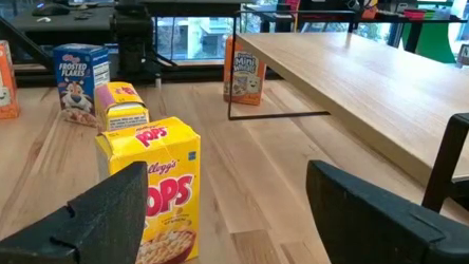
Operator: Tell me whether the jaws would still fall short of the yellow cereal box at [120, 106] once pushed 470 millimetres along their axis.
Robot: Nope.
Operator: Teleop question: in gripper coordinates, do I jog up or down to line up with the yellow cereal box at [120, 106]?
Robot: down
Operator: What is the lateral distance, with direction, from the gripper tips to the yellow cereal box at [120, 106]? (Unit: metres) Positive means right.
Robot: -0.082
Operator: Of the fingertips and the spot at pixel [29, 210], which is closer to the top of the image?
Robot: The fingertips.
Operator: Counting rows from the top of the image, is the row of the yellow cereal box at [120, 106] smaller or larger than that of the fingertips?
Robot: Smaller.
